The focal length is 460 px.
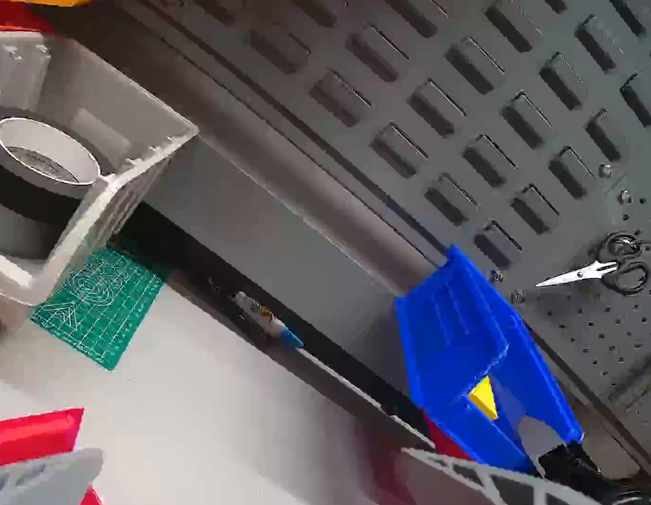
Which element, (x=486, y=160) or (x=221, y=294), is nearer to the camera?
(x=486, y=160)

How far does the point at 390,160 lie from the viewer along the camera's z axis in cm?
46.4

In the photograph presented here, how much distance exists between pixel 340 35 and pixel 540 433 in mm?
361

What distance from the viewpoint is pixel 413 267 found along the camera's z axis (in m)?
0.509

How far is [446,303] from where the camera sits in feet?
1.306

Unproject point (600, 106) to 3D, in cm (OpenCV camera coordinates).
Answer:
(26.7, -14.5, 45.8)

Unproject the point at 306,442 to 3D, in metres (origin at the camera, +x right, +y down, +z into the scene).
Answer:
(-0.014, 0.191, 0.445)

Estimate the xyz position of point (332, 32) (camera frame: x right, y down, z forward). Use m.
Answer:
(0.009, -0.195, 0.422)

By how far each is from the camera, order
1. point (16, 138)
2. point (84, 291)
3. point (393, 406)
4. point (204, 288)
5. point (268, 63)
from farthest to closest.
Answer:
point (393, 406)
point (204, 288)
point (268, 63)
point (84, 291)
point (16, 138)

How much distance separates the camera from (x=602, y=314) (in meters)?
0.538

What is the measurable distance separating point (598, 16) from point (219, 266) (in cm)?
43.7

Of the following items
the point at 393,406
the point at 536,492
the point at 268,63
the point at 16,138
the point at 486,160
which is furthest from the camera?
the point at 393,406

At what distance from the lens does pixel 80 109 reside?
390 millimetres

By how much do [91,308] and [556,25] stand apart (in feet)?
1.600

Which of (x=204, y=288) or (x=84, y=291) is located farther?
(x=204, y=288)

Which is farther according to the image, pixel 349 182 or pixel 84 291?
pixel 349 182

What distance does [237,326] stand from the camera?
532mm

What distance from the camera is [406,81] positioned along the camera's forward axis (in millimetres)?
441

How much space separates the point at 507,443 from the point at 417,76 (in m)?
0.320

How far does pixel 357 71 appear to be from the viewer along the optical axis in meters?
0.435

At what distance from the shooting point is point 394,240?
0.498 meters

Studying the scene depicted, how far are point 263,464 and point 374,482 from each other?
0.544ft

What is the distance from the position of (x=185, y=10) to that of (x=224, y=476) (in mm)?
402
